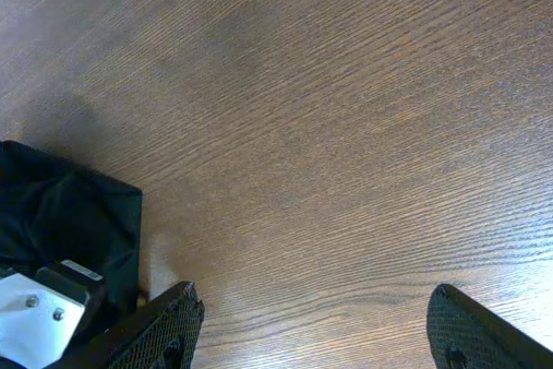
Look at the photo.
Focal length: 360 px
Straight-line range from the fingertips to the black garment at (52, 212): 34.5 centimetres.
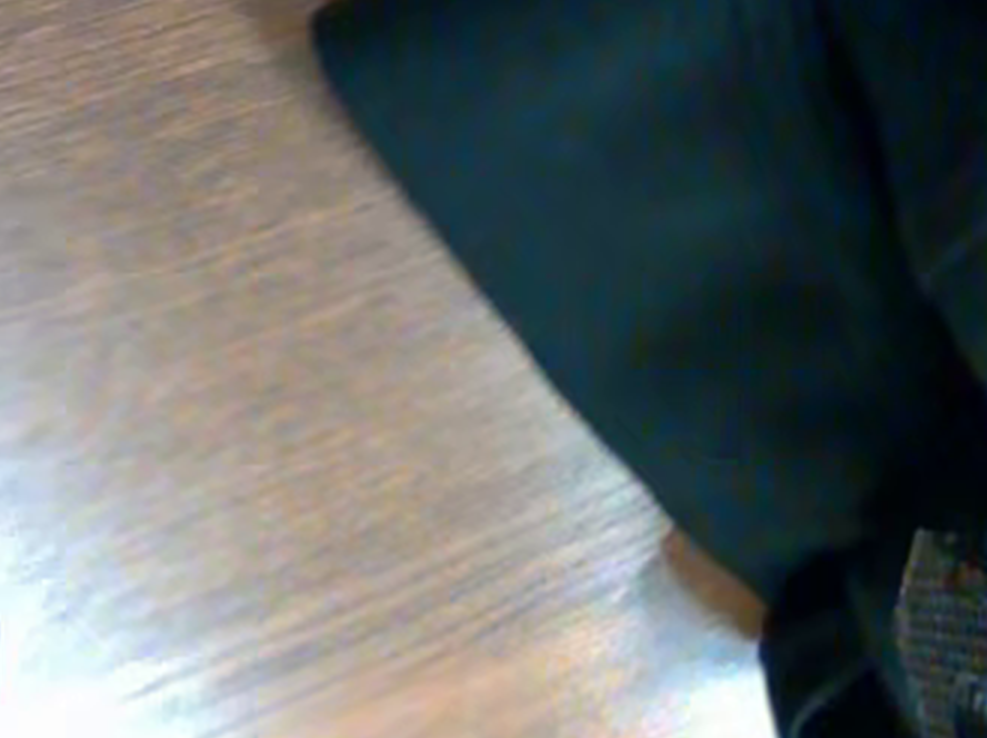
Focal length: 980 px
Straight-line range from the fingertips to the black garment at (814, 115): 10.5 centimetres.
